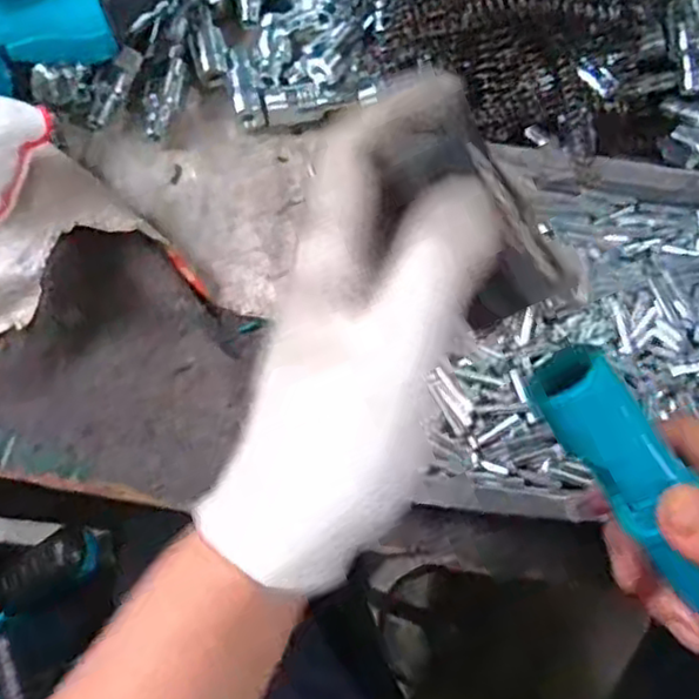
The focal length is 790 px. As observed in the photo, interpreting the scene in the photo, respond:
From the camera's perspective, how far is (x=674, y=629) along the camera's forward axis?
0.978 ft

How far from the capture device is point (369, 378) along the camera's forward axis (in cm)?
22.5

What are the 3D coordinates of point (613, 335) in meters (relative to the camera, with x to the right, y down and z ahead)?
(0.133, -0.009, 0.395)

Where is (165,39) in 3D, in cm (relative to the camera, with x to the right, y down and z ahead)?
(-11.0, -18.7, 45.5)

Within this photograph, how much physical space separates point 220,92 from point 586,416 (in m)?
0.304

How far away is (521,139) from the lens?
40.9 cm

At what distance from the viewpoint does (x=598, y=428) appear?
268mm

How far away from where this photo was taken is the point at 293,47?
0.456 meters

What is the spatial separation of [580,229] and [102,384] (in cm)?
25.3

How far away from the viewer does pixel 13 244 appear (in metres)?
0.382

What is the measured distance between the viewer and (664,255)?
401mm

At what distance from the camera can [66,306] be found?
392mm

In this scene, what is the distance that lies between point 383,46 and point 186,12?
124 mm

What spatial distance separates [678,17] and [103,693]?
42.8 cm

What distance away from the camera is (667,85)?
1.441 ft

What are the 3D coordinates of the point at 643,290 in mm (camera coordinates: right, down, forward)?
(150, -32, 398)
